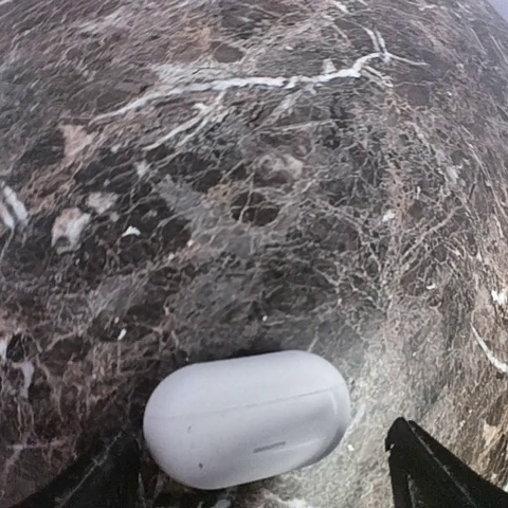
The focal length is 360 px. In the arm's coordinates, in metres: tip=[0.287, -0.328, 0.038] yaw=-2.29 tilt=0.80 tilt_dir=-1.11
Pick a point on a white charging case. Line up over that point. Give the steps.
White charging case: pixel (239, 420)
Spot straight below the gripper: (263, 447)
Offset right in the picture ≈ -0.007 m
Offset up in the picture ≈ 0.008 m
Picture right, in the arm's axes = (cos(yaw), sin(yaw)) = (cos(-2.29), sin(-2.29)) = (-0.659, -0.752)
Picture up, in the arm's axes = (-sin(yaw), cos(yaw)) = (0.752, -0.659)
Move = offset right × picture right + offset up × picture up = -0.007 × (-0.659, -0.752) + 0.008 × (0.752, -0.659) = (0.011, 0.000) m
Target = tip + move = (0.287, -0.328) + (0.011, 0.000) = (0.298, -0.328) m
Distance to move = √(0.011² + 0.000²) = 0.011 m
Lined up before the move (within 0.02 m)? 0.011 < 0.02, so yes
